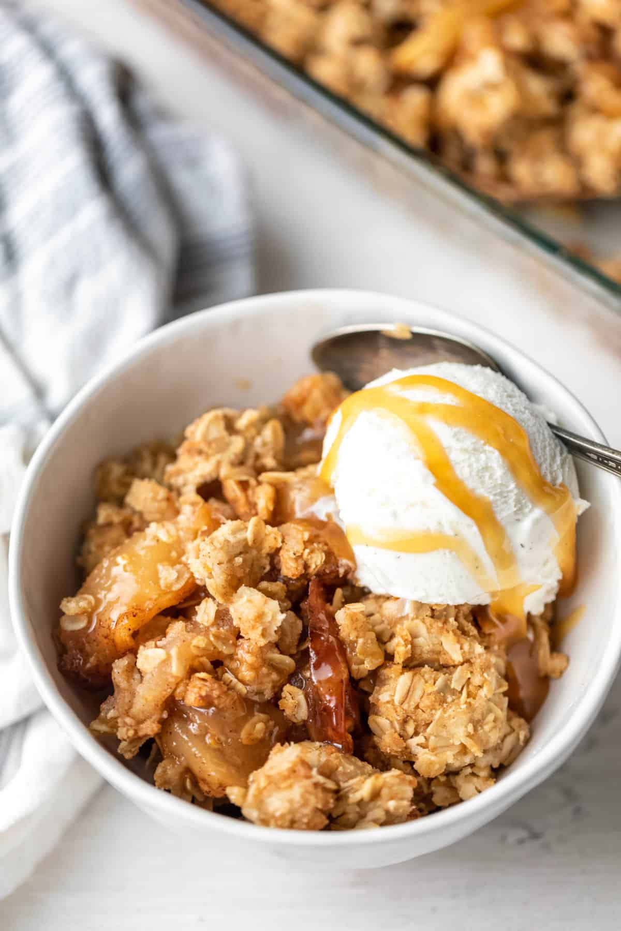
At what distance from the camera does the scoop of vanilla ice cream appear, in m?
0.31
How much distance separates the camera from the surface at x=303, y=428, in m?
0.36
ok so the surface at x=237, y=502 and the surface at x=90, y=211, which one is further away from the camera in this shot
surface at x=90, y=211
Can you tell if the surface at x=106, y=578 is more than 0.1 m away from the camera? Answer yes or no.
Yes
